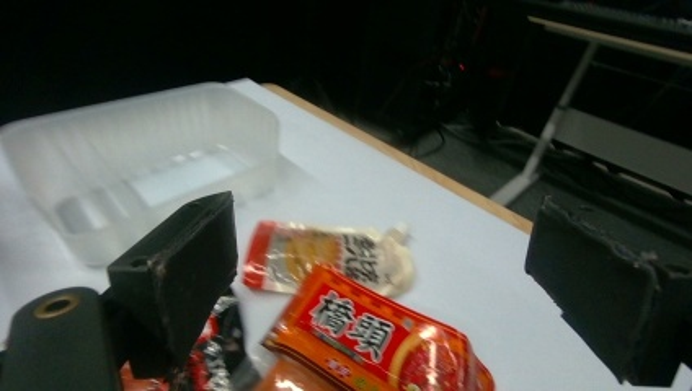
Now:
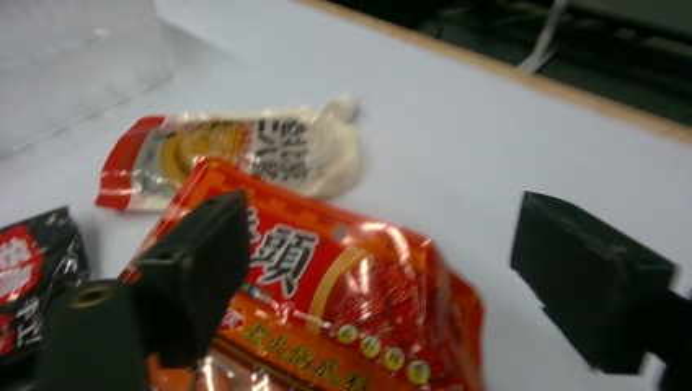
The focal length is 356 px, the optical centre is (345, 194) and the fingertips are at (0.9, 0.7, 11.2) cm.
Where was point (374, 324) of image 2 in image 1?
[430, 384]
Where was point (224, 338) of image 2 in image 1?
[342, 382]
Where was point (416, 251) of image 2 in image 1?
[456, 341]
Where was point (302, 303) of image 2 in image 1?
[385, 367]
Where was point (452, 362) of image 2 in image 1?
out of view
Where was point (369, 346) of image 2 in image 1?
out of view
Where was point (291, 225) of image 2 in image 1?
[374, 314]
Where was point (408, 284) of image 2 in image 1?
[452, 361]
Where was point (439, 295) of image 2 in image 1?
[470, 371]
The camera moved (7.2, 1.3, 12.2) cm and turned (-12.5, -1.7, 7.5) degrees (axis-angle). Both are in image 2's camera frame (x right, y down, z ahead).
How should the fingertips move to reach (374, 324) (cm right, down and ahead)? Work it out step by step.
Same point in image 1: (430, 384)
Lens distortion: small
With the camera's turn undone = (430, 384) rotated by (12.5, 1.7, -7.5) degrees = (451, 283)
Shift in x = 451 − 374 = 77 px
Pixels from centre = 451 − 345 = 106 px
Depth = (focal length × move right − pixels from centre × move ahead) ÷ shift = (356 × 7.2 − 106 × 12.2) ÷ 77 = (2563.2 − 1293.2) ÷ 77 = 1270 ÷ 77 = 16.5 cm
Right of the camera = (x − centre x) × depth ÷ focal length = (374 − 345) × 16.5 ÷ 356 = 1.3 cm
Down from the camera = (y − centre y) × depth ÷ focal length = (324 − 194) × 16.5 ÷ 356 = 6.0 cm
From the fingertips = (right, down, depth) − fingertips = (1.3, 6.0, 16.5) − (0.9, 0.7, 11.2) = (0.4, 5.3, 5.3) cm
Between the fingers? no
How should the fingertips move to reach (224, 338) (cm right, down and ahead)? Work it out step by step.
Same point in image 1: (342, 382)
Lens distortion: small
With the camera's turn undone = (342, 382) rotated by (12.5, 1.7, -7.5) degrees = (370, 290)
Shift in x = 370 − 224 = 146 px
Pixels from centre = 370 − 345 = 25 px
Depth = (focal length × move right − pixels from centre × move ahead) ÷ shift = (356 × 7.2 − 25 × 12.2) ÷ 146 = (2563.2 − 305) ÷ 146 = 2258.2 ÷ 146 = 15.5 cm
Right of the camera = (x − centre x) × depth ÷ focal length = (224 − 345) × 15.5 ÷ 356 = -5.3 cm
Down from the camera = (y − centre y) × depth ÷ focal length = (338 − 194) × 15.5 ÷ 356 = 6.3 cm
From the fingertips = (right, down, depth) − fingertips = (-5.3, 6.3, 15.5) − (0.9, 0.7, 11.2) = (-6.2, 5.6, 4.3) cm
Between the fingers? no
